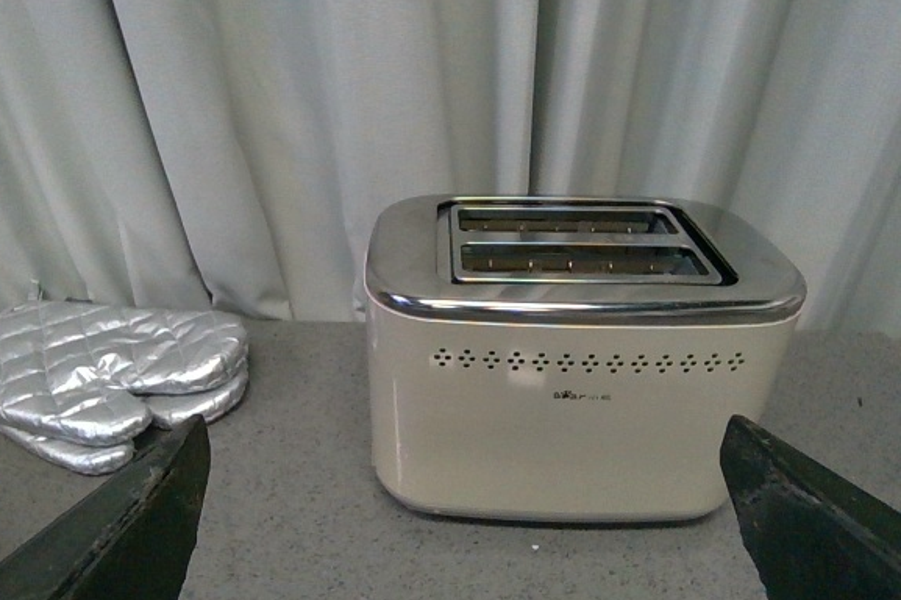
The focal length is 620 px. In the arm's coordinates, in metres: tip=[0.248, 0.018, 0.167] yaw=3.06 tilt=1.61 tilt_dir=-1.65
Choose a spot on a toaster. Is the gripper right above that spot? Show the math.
Toaster: at (581, 380)
Where the gripper would land: below the picture
Error right in the picture ≈ 0.085 m
Error up in the picture ≈ 0.203 m
Picture right, in the arm's axes = (cos(yaw), sin(yaw)) = (cos(3.06), sin(3.06)) = (-0.997, 0.082)
Picture up, in the arm's axes = (-sin(yaw), cos(yaw)) = (-0.082, -0.997)
Move = error right * picture right + error up * picture up = 0.085 * (-0.997, 0.082) + 0.203 * (-0.082, -0.997) = (-0.101, -0.195) m
New position = tip + move = (0.248, 0.018) + (-0.101, -0.195) = (0.147, -0.177) m
Length of the move = sqrt((-0.101)^2 + (-0.195)^2) = 0.220 m
Lined up (within 0.02 m)? 0.220 >= 0.02, so no
